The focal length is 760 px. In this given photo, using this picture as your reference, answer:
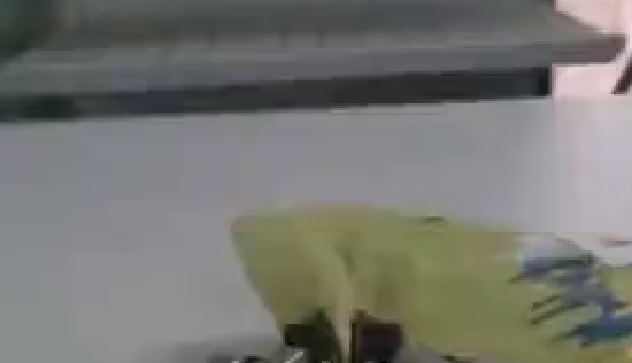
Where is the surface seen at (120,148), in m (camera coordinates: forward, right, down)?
(0.533, -0.139, -0.024)

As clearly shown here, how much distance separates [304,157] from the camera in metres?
0.505

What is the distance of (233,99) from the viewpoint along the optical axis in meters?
1.378

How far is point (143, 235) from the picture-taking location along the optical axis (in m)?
0.401

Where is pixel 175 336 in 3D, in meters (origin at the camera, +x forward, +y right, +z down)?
(0.312, -0.058, 0.063)

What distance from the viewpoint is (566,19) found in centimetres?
120.5

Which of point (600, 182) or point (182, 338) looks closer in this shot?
point (182, 338)

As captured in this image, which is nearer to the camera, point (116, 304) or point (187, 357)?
point (187, 357)

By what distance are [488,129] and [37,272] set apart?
32.1cm

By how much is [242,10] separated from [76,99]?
0.346m

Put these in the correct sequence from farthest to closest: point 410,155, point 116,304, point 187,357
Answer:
point 410,155
point 116,304
point 187,357

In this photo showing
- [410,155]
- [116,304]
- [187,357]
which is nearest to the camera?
[187,357]

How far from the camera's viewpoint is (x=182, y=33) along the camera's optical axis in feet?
3.972

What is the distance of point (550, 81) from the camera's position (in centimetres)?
141.9

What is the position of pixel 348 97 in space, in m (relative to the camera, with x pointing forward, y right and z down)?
(1.389, 0.057, -0.155)

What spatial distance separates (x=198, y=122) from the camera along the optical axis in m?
0.584

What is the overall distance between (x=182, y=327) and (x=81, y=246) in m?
0.103

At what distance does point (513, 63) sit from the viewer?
1.074m

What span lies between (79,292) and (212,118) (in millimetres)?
264

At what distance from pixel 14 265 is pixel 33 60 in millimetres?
808

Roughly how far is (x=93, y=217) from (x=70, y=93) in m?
0.682

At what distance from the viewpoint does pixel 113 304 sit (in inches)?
13.27
